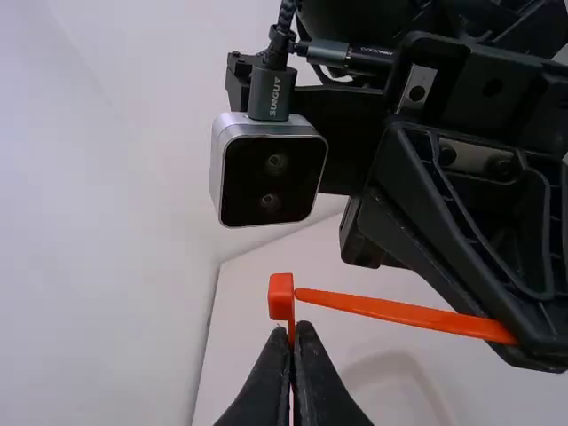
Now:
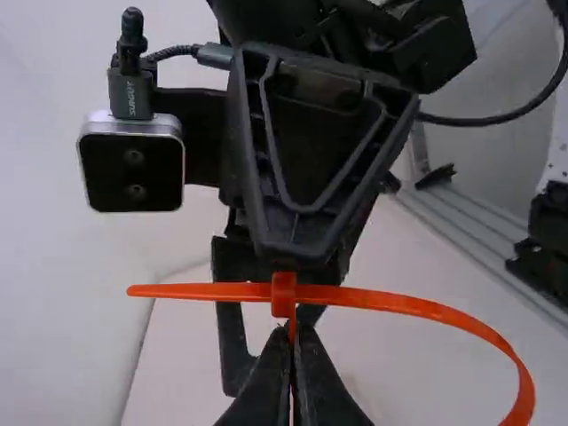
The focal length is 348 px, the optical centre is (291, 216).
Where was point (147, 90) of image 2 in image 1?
moved
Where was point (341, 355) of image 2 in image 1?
[399, 332]
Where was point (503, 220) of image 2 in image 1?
out of view
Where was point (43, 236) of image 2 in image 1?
[121, 227]
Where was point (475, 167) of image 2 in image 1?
hidden
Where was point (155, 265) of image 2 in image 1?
[215, 249]
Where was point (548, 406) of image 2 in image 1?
out of view
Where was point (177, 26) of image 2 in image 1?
[224, 19]
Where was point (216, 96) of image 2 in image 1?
moved
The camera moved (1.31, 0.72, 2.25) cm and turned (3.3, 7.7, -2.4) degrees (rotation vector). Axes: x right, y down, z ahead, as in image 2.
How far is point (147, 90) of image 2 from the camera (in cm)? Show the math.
Match in image 1: it moved, so can't triangulate
Depth ≈ 14.3 cm
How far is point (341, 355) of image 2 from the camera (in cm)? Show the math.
Match in image 1: (399, 332)
Lens distortion: small
Without the rotation = (399, 332) rotated by (-3.3, -7.7, 2.4) degrees = (346, 354)
Shift in x = 346 - 341 = 5 px, too small to triangulate
Depth ≈ 54.8 cm
